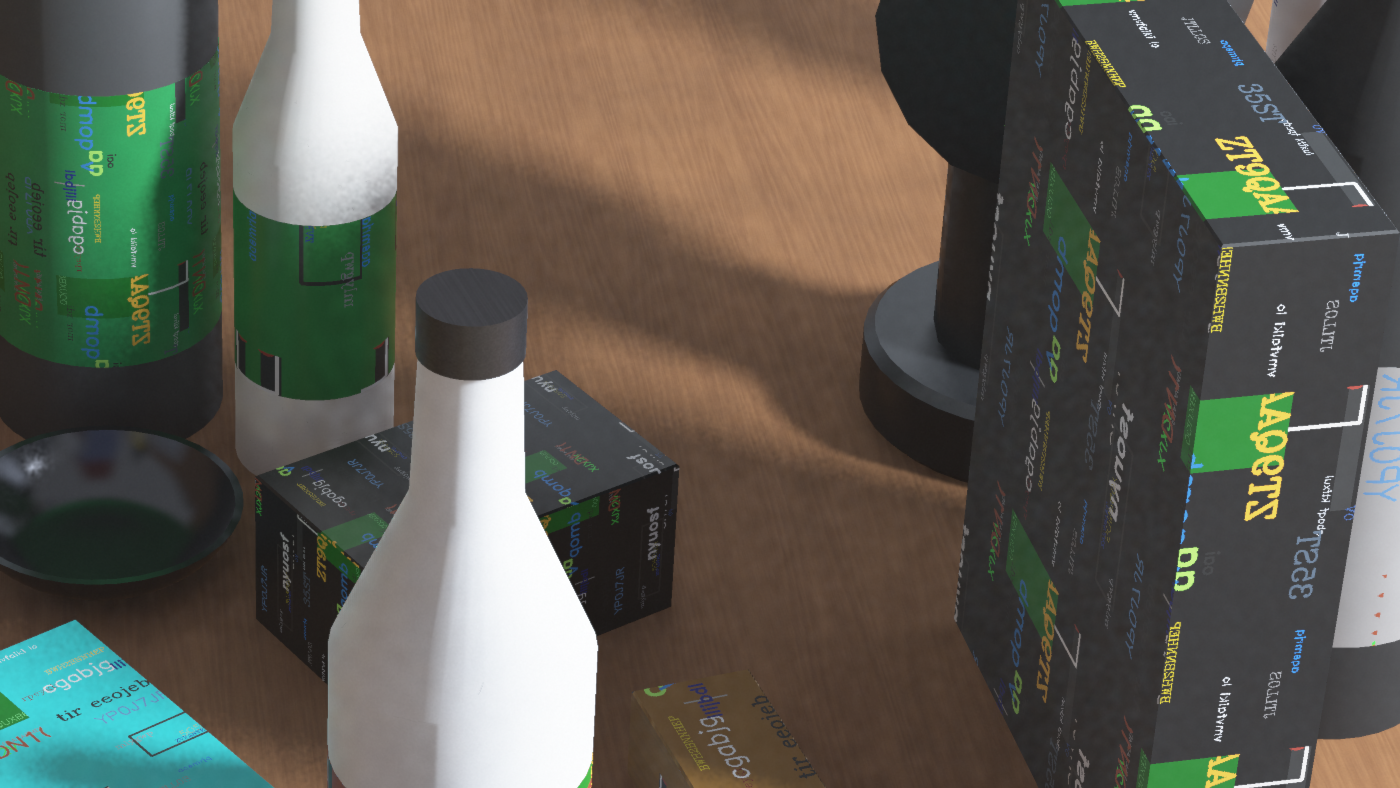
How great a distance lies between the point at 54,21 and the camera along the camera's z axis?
4.904ft

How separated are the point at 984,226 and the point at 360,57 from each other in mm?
246

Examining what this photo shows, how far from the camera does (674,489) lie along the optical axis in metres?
1.50

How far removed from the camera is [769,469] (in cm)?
160.9

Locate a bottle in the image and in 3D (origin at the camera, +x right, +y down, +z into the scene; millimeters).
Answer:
(463, 584), at (-65, 52, 1151)

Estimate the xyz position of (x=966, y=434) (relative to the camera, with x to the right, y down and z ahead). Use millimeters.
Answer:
(101, 15, 1593)

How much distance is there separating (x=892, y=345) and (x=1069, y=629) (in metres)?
0.25

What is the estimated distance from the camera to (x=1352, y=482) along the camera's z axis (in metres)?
1.29

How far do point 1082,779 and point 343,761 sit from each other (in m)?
0.31

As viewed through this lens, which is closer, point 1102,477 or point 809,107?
point 1102,477

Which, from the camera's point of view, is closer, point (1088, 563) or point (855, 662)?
point (1088, 563)

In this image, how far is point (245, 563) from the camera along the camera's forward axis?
5.050ft

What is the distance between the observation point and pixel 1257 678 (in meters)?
1.32

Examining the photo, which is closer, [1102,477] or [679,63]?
[1102,477]

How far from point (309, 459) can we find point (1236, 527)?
361 mm

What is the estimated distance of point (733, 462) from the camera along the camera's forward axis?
161.2cm

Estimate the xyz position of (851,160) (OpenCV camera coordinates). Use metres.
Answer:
(0.065, -0.101, 1.815)

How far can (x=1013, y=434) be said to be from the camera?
4.731 ft
